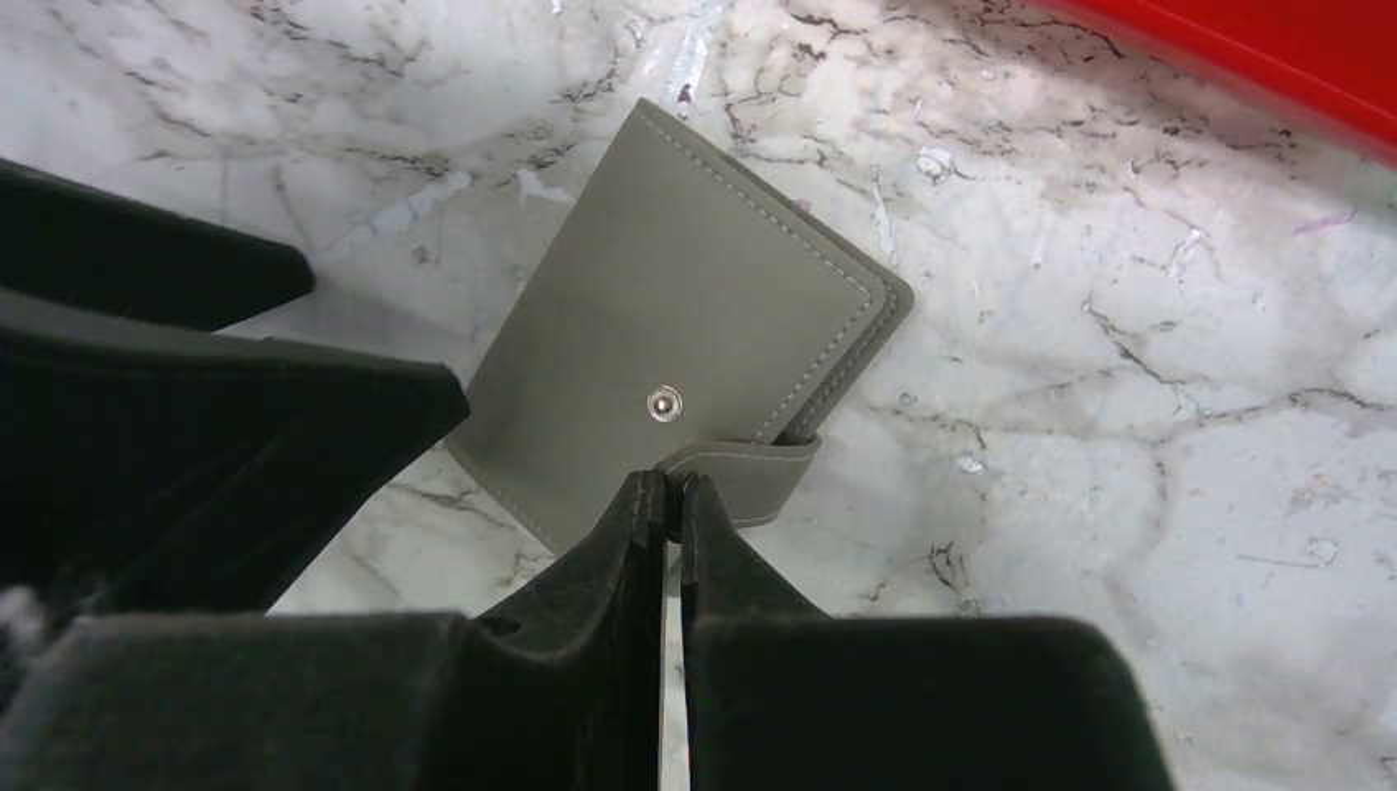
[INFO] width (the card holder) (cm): 8.6
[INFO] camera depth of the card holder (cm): 16.7
